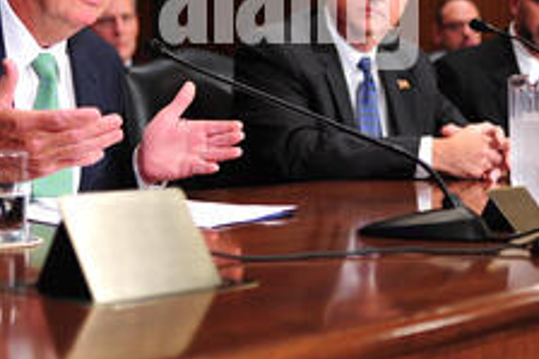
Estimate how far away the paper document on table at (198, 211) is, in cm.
152.0
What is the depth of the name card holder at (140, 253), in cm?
93.5
